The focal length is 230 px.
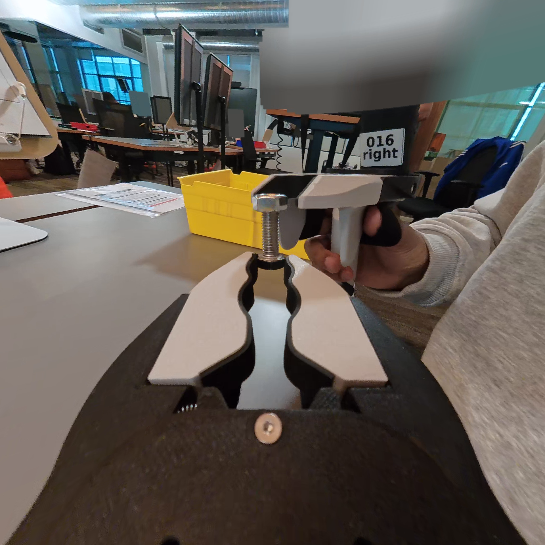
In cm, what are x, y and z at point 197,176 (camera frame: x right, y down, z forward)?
(-14.5, -18.6, 44.4)

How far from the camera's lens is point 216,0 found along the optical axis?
3954 millimetres

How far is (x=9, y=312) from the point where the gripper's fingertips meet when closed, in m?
0.28

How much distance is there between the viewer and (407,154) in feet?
0.66

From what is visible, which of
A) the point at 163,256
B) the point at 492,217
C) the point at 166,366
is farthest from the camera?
the point at 163,256

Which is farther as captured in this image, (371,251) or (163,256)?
(163,256)

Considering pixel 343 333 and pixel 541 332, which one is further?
pixel 541 332

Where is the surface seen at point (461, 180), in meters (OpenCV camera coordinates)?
(1.646, -0.801, 1.989)

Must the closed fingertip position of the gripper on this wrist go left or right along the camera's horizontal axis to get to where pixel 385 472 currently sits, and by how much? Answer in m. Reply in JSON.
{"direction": "right", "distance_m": 0.023}

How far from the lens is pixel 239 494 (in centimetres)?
4.1

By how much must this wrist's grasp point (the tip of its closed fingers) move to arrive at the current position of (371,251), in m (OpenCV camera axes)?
(0.100, -0.012, 0.085)

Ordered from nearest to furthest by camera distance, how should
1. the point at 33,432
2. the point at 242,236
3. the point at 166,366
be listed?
1. the point at 166,366
2. the point at 33,432
3. the point at 242,236

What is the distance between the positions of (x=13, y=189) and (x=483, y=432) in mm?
4435

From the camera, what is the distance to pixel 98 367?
0.19 m

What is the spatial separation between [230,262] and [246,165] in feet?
12.83

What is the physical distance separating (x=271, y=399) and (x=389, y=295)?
17.2 cm

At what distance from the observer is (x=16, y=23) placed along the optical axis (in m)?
4.65

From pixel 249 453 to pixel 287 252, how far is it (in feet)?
1.22

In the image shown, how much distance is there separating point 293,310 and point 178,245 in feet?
1.16

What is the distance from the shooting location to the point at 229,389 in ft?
0.24

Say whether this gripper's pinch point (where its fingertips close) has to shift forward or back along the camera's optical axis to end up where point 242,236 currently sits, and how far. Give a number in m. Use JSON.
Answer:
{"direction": "forward", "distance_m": 0.277}

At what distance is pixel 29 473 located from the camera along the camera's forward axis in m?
0.13

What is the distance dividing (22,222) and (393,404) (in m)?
0.61

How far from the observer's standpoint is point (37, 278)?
0.28 metres

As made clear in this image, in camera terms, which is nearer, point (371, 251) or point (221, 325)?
point (221, 325)

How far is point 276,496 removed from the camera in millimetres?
41

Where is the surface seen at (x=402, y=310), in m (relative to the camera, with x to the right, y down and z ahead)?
(0.883, 0.258, 1.555)
